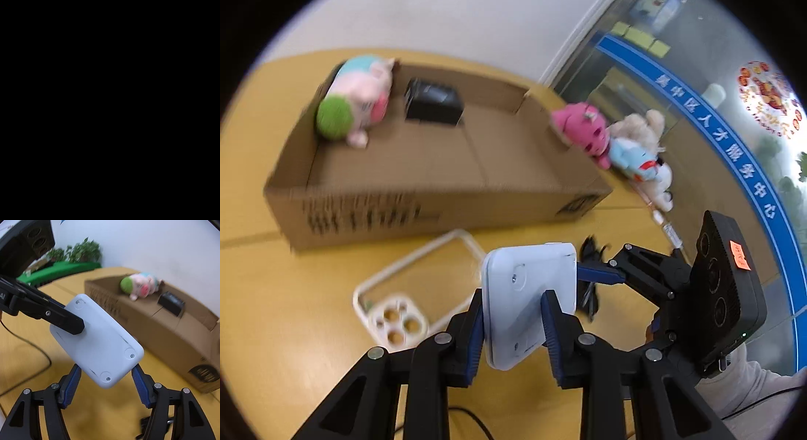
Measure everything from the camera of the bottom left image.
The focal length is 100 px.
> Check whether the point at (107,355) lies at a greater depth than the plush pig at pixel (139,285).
no
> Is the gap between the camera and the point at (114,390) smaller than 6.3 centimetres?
no
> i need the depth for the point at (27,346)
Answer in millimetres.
roughly 197 millimetres
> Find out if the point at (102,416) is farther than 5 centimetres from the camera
yes
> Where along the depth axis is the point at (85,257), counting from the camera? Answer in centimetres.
roughly 100.6 centimetres
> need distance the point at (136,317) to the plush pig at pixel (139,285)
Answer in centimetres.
roughly 19.3 centimetres
